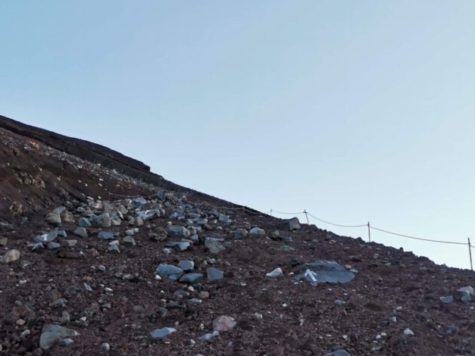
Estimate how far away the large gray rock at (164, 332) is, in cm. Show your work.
Edges: (150, 336), (176, 330)
True size: about 29.3 cm
Size in the image = sqrt((176 - 150)^2 + (336 - 330)^2) = 27 px
Focal length: about 530 px
Depth = focal length * true size / size in the image = 530 * 29.3 / 27 = 575.1 cm
